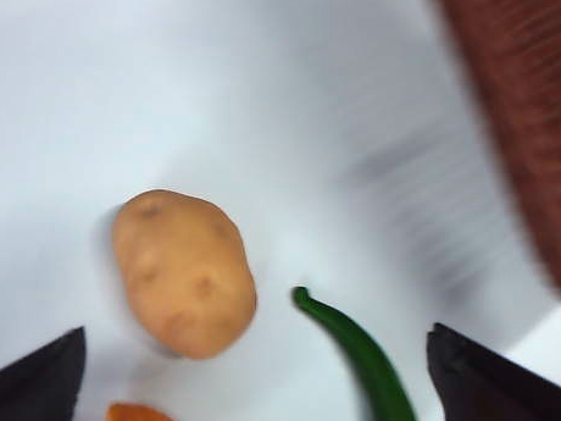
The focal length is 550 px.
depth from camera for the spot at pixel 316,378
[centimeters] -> 32.0cm
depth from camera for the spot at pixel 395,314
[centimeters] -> 35.3cm
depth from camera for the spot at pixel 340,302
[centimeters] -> 34.4cm
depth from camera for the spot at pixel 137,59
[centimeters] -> 38.1cm
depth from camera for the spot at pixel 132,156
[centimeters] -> 34.7cm
